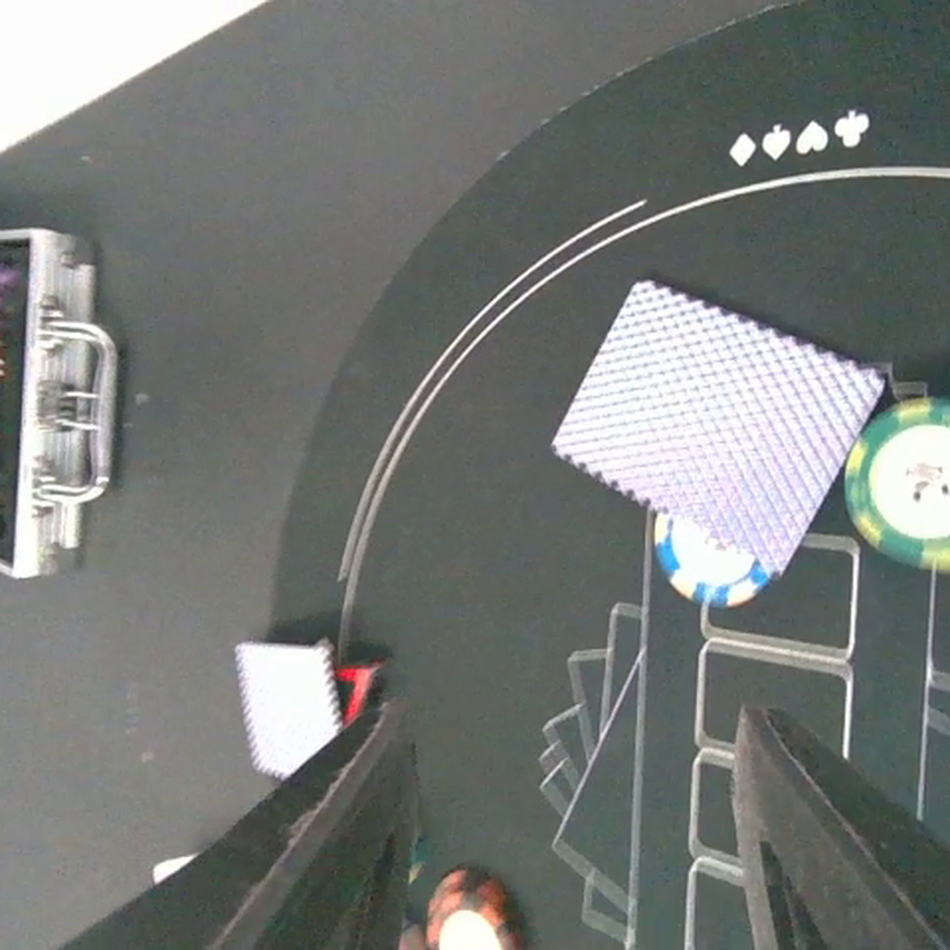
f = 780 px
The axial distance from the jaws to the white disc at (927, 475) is 4.0 inches.
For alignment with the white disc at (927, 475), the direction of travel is right.
